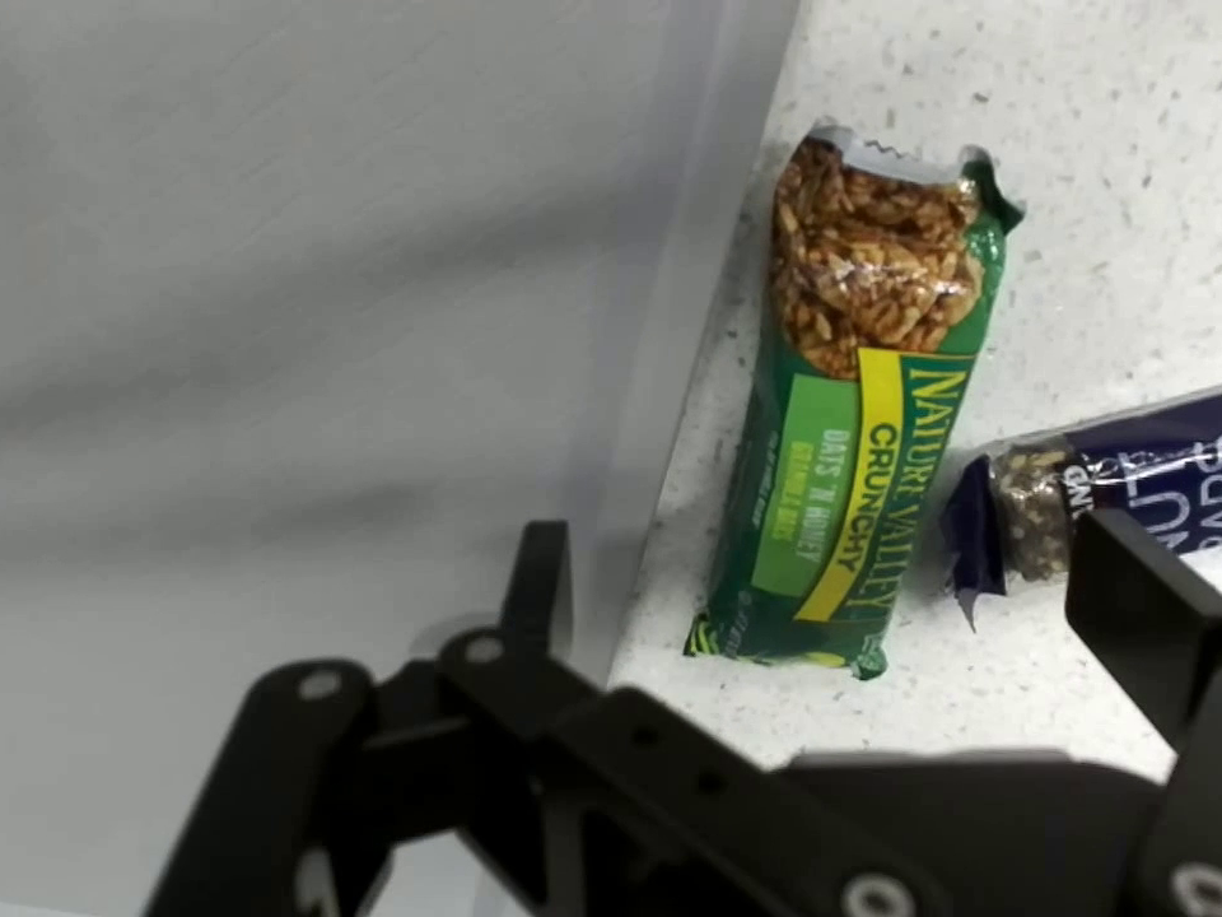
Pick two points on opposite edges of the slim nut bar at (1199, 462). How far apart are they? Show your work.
Physical span ~ 3.3 cm
Edges: (1182, 396), (1221, 545)
Span in the image = sqrt((1221 - 1182)**2 + (545 - 396)**2) = 154 px
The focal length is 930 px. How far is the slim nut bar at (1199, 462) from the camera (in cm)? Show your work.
Distance from the camera = focal length * physical span / span in the image = 930 * 3.3 / 154 = 19.9 cm
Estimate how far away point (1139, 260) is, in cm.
18.9
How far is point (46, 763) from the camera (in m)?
0.27
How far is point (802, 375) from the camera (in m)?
0.18
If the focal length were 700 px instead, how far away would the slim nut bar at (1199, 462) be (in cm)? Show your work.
Distance from the camera = focal length * physical span / span in the image = 700 * 3.3 / 154 = 15.0 cm
